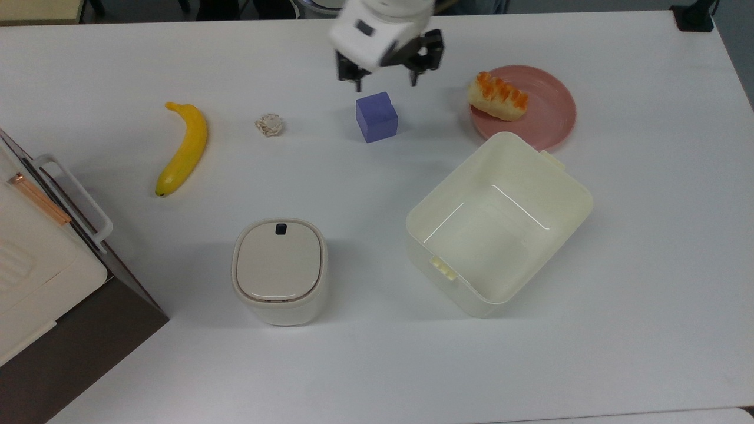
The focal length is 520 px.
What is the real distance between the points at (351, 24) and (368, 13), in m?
0.022
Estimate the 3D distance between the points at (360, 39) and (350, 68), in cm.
15.9
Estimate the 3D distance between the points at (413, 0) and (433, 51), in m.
0.159
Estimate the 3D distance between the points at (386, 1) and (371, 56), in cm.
5.7
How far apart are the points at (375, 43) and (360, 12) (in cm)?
3.8
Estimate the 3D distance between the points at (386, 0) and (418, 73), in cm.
20.9
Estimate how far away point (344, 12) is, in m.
0.568
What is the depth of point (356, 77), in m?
0.724
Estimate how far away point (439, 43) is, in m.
0.680
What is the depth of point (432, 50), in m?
0.692
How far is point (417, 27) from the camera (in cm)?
58.3
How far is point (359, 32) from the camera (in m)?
0.564
